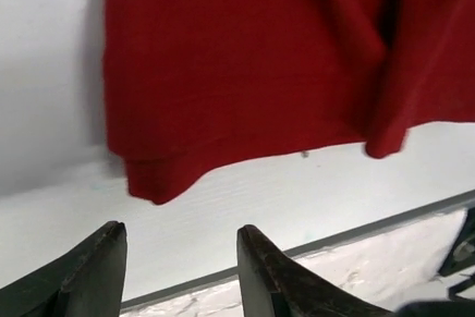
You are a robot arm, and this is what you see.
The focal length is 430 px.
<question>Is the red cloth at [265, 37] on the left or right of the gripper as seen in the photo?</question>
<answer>Right</answer>
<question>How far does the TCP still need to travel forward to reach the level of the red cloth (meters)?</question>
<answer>~0.064 metres</answer>
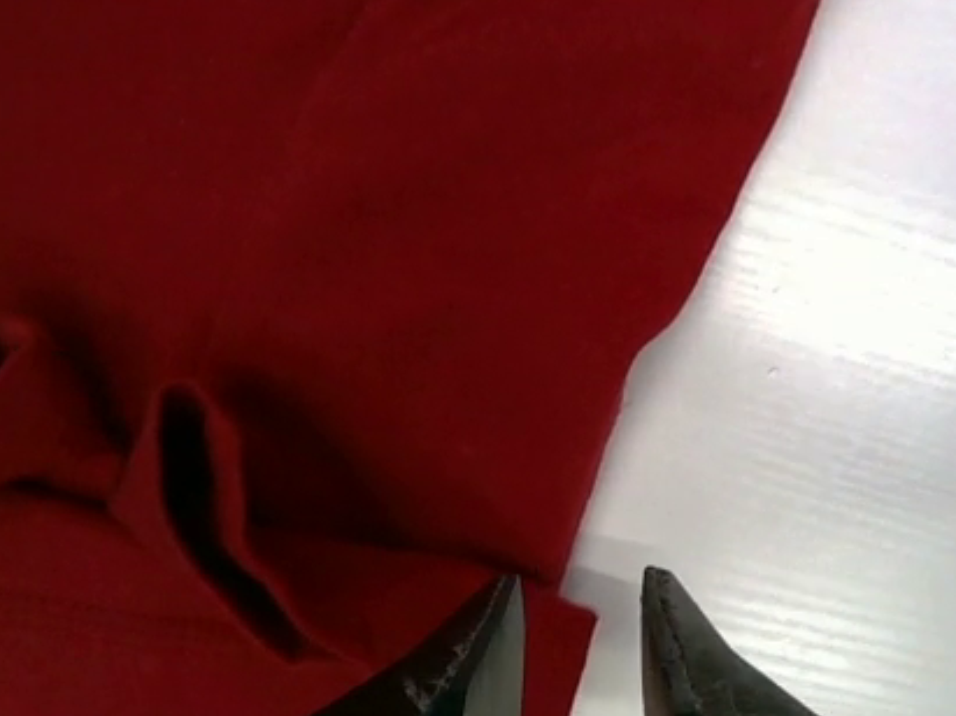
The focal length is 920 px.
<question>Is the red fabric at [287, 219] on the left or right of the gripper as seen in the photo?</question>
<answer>Left</answer>
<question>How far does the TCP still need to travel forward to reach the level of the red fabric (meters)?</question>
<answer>~0.075 metres</answer>
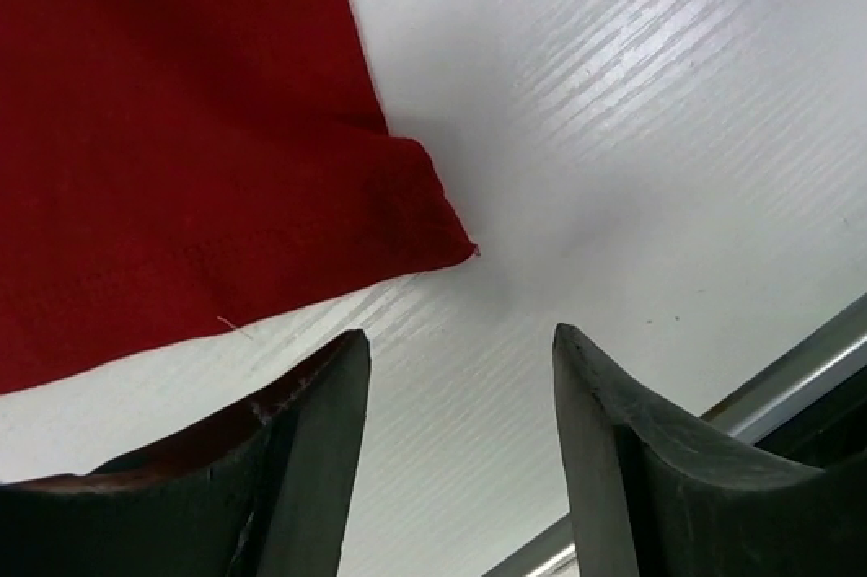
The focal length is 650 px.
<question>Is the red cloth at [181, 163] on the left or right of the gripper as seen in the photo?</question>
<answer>Left</answer>
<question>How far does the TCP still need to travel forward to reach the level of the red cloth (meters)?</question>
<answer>~0.035 metres</answer>
